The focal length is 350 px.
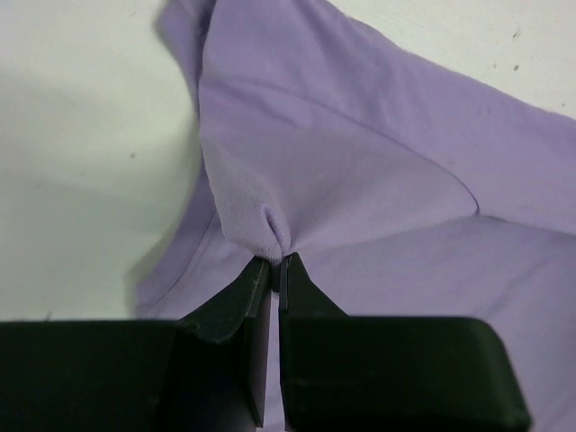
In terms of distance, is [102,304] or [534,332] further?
[534,332]

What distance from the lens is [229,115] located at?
235mm

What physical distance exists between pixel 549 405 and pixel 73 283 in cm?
42.6

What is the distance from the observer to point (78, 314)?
8.67 inches

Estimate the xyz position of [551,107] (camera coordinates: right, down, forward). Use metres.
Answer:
(0.239, -0.098, 0.316)

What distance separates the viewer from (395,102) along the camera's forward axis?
0.775ft

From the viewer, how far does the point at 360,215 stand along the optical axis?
23.4cm

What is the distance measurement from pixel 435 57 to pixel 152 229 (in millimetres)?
246

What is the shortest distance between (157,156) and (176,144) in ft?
0.048

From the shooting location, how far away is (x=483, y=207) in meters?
0.278

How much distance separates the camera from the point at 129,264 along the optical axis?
8.92 inches

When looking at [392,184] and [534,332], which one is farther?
[534,332]

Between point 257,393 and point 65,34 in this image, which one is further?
point 65,34

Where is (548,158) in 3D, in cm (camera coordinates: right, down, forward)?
(21.5, -4.6, 28.7)

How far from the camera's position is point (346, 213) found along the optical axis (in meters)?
0.228

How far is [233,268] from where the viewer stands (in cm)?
23.2

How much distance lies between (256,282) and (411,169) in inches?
7.11

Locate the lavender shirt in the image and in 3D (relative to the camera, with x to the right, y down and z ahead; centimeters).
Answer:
[360, 163], at (4.9, -3.6, 24.0)
